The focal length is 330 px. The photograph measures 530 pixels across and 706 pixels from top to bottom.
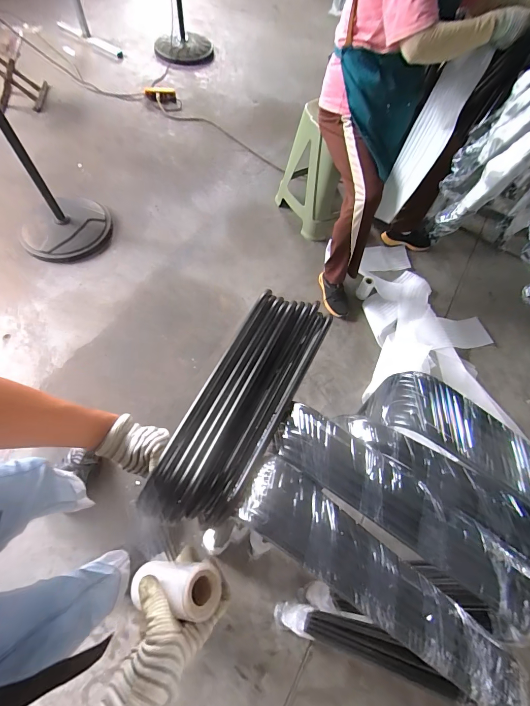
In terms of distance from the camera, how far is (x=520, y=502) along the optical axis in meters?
0.359

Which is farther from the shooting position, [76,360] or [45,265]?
[45,265]

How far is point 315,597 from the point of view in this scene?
83.8 cm

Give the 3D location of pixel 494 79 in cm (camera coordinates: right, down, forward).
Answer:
(66.6, -79.5, 95.7)

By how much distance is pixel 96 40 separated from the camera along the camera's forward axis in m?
1.997

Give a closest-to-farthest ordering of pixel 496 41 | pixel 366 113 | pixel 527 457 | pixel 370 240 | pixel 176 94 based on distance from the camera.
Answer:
pixel 527 457, pixel 496 41, pixel 366 113, pixel 370 240, pixel 176 94

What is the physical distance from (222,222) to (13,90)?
4.486 ft

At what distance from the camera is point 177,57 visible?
1894 mm

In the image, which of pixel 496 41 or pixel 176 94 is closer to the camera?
pixel 496 41

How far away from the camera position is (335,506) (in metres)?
0.355

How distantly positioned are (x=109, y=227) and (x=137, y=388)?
83.3 centimetres

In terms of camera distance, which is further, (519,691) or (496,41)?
(496,41)

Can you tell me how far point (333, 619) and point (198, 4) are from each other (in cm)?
305.0

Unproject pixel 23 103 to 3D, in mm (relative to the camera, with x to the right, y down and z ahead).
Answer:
(-1351, -1400, 1843)

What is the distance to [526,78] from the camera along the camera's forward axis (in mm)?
821

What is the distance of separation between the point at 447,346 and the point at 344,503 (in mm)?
1214

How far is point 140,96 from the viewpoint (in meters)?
1.876

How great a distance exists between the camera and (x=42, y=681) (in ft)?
1.193

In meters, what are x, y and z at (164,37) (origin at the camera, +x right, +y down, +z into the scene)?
(-0.594, -1.864, 1.942)

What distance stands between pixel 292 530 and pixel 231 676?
3.080ft

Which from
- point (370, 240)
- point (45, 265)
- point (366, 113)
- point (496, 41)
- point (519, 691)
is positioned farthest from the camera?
point (370, 240)

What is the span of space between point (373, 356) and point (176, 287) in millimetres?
915

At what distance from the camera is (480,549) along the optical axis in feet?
1.100
